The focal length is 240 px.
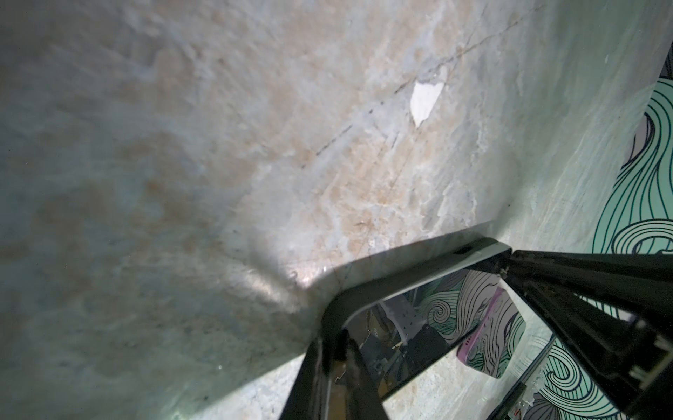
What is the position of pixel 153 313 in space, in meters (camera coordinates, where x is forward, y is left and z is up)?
(0.062, 0.047, -0.024)

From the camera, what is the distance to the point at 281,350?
0.299 feet

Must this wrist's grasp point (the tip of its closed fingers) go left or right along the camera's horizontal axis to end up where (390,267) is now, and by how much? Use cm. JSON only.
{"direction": "right", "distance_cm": 2.9}

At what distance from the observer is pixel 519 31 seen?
12.0cm

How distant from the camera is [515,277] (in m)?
0.160

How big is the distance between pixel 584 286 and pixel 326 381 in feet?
0.484

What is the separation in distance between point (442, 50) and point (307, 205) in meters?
0.080

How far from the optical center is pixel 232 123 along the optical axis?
0.198 ft

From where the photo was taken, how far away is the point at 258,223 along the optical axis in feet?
0.235

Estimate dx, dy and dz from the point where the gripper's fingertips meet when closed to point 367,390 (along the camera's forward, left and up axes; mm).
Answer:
(-27, -11, 4)

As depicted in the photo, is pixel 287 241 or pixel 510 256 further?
pixel 510 256

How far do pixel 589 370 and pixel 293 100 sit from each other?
194mm

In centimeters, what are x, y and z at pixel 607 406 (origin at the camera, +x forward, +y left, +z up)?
(50.5, -59.5, -38.1)

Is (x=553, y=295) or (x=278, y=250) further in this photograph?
(x=553, y=295)

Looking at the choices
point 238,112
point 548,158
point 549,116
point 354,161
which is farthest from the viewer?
point 548,158

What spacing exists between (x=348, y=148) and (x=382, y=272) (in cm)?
5.9

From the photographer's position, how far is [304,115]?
7.0cm

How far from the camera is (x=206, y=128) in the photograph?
0.057 m

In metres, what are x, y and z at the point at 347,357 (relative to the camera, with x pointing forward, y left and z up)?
(0.082, -0.005, -0.046)

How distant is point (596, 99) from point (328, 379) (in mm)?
324

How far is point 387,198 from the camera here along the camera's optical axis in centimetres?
10.0

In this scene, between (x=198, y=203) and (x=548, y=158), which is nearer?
(x=198, y=203)

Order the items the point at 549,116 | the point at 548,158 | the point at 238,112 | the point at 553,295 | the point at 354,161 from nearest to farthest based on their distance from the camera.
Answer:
the point at 238,112
the point at 354,161
the point at 553,295
the point at 549,116
the point at 548,158

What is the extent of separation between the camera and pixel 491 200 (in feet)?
0.519

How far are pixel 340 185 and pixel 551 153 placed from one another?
21.7 cm

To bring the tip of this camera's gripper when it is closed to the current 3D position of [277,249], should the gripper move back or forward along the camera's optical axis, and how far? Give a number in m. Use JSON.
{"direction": "back", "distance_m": 0.017}

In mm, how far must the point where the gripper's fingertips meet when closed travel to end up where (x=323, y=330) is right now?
8
